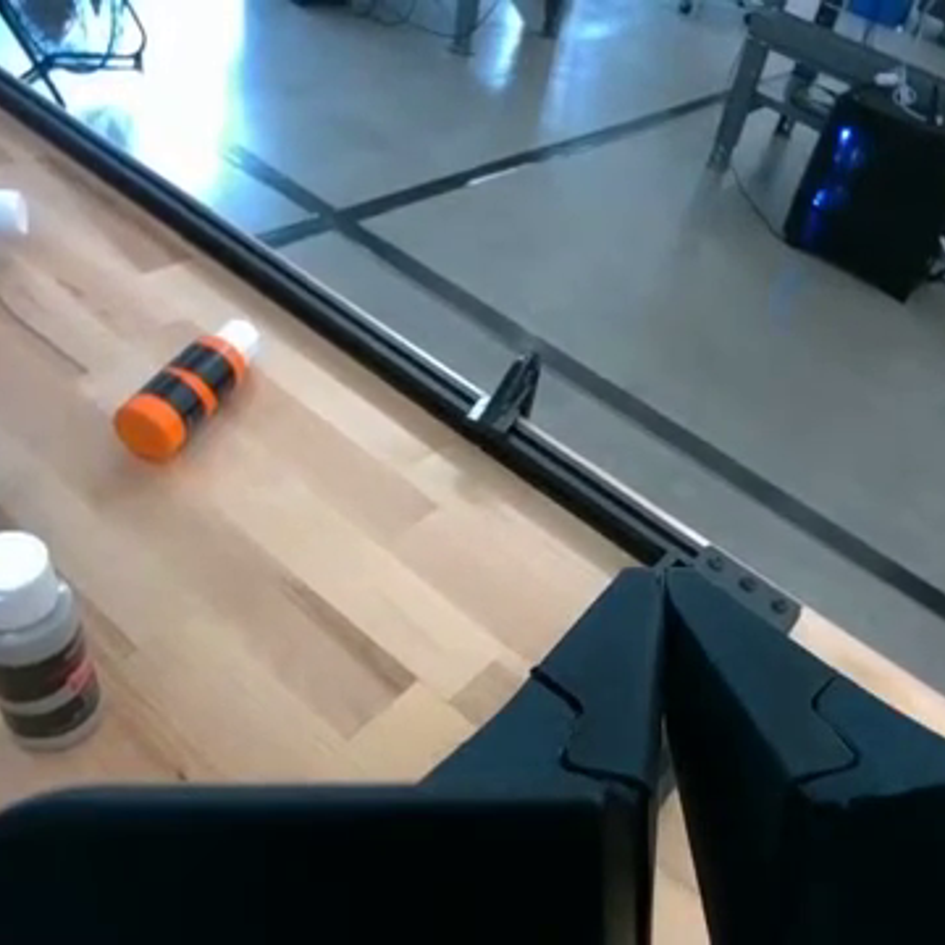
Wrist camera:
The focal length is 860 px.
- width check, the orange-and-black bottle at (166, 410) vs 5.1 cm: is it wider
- no
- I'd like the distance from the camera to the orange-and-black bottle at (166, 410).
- around 0.441 m
